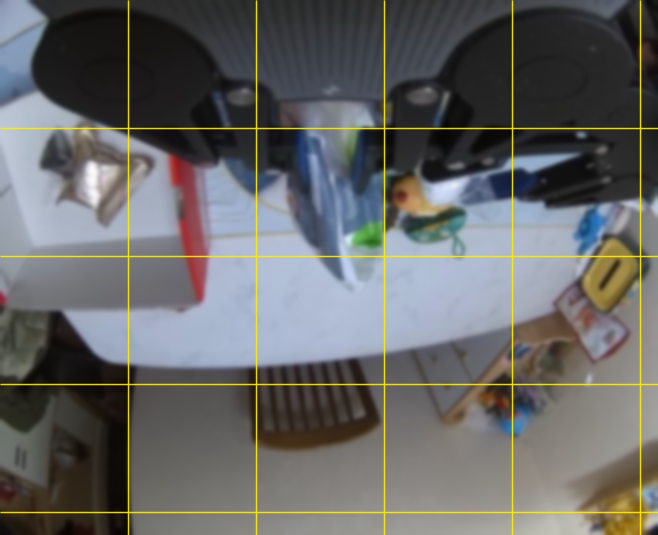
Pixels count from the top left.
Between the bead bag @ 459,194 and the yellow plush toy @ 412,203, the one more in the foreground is the bead bag.
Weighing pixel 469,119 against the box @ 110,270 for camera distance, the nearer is pixel 469,119.
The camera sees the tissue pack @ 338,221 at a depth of 0.14 m.
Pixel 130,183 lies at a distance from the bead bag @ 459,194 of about 0.30 m.
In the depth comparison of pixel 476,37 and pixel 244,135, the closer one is pixel 476,37.
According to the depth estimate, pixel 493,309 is 0.62 m from the camera.
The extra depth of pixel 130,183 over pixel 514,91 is 0.21 m.
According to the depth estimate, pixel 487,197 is 0.18 m from the camera.
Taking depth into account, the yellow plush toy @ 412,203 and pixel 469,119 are 0.27 m apart.
